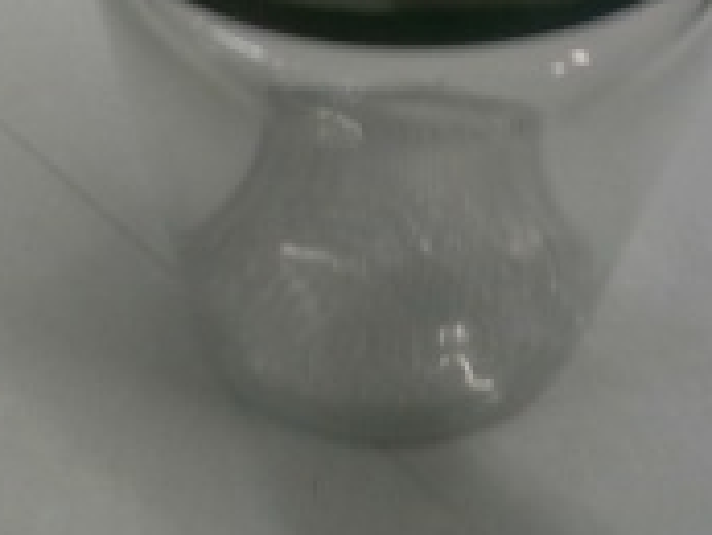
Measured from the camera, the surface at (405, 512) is 14.3 cm away.
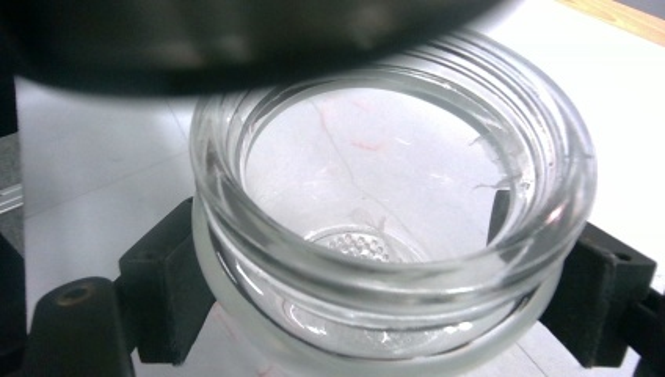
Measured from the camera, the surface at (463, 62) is 13.0 cm away.
